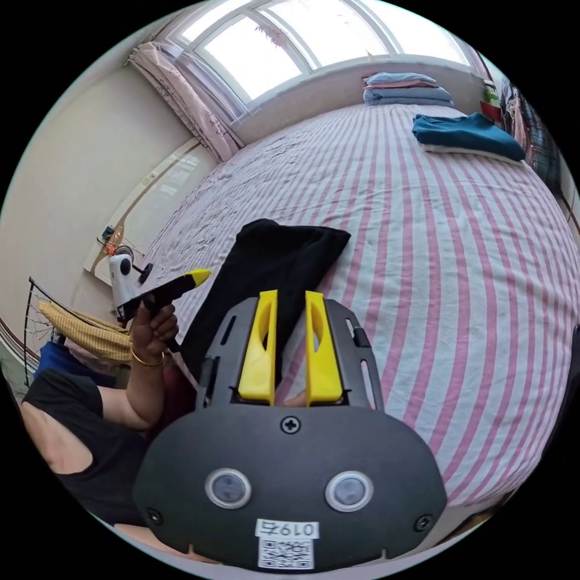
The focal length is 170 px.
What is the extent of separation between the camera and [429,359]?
176mm

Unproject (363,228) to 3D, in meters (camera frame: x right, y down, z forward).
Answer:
(0.163, -0.148, 0.337)

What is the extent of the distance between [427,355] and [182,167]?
10.547ft

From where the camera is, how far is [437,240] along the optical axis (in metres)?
0.230

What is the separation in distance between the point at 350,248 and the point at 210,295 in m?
0.403

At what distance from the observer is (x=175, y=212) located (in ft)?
6.259

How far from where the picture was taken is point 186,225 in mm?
1259

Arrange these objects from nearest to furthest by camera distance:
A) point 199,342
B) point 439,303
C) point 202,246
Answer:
point 439,303 < point 199,342 < point 202,246

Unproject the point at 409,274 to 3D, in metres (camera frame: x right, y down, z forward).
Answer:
(0.201, -0.035, 0.242)

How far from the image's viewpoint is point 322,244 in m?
0.315

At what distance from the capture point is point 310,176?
0.583 metres

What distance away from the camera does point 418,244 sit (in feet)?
0.820

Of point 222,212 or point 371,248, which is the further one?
point 222,212

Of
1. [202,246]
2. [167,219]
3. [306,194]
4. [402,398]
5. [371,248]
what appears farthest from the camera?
[167,219]

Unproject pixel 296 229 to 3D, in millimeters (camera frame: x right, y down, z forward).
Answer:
(18, -154, 378)

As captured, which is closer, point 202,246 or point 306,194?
point 306,194

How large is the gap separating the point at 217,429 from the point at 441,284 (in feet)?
1.038

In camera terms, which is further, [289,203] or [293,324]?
[289,203]

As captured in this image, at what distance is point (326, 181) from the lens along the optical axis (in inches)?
19.85

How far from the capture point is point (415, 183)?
1.005 ft

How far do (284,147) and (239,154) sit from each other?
56.37 inches

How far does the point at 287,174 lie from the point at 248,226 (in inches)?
16.77

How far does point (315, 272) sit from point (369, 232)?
6.06 inches
